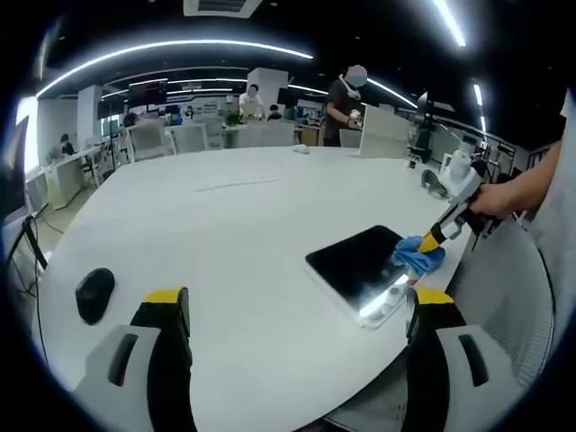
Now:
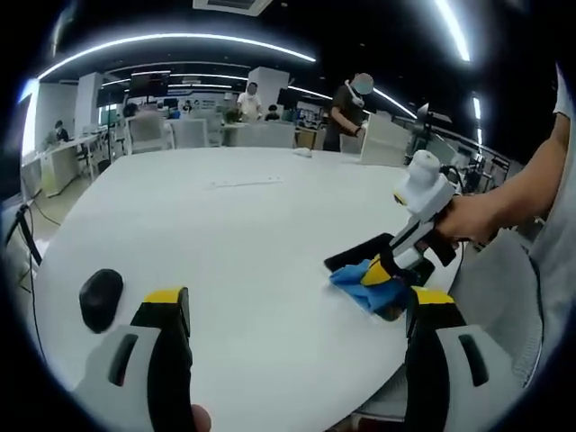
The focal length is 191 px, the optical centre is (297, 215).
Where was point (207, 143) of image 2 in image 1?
[207, 147]
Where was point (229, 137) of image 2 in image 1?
[231, 139]
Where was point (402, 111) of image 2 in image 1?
[404, 102]
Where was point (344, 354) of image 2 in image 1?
[319, 354]
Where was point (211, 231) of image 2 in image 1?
[201, 231]
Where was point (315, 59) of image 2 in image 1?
[312, 56]
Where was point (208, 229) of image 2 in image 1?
[197, 229]
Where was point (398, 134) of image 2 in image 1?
[397, 125]
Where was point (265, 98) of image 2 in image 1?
[266, 98]
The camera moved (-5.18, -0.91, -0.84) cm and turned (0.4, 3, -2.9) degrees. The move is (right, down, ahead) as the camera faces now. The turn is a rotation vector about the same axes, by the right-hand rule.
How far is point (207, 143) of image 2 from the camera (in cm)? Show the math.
Match in image 1: (207, 147)
Lens distortion: too large to triangulate
Estimated depth ≈ 165.3 cm
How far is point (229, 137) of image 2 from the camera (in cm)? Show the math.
Match in image 1: (231, 139)
Lens distortion: too large to triangulate
Estimated depth ≈ 233.9 cm
